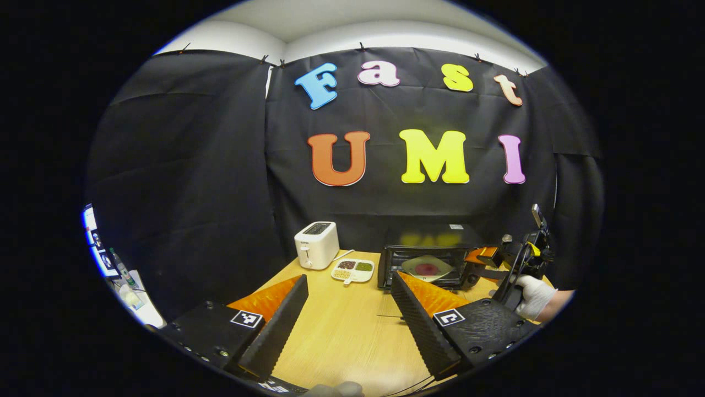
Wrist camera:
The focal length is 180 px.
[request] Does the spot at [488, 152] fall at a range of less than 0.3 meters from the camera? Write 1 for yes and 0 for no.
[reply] 0
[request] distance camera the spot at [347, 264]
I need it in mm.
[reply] Roughly 613 millimeters.
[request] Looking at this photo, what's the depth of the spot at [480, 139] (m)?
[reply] Roughly 0.648 meters.
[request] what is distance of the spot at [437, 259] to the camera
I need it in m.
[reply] Roughly 0.520 meters.
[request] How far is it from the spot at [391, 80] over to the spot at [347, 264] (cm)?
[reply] Roughly 100.4 centimeters.
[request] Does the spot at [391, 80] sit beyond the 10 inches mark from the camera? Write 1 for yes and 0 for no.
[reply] 1
